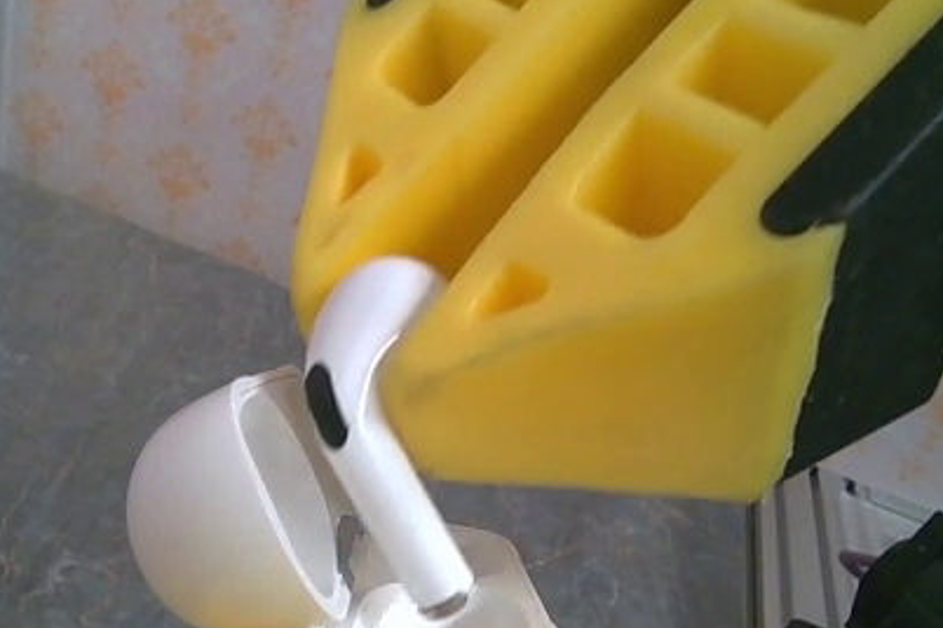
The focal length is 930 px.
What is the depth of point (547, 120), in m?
0.095
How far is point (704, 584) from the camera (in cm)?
55.6
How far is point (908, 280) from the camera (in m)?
0.081
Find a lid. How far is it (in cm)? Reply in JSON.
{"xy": [235, 504], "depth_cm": 6.7}
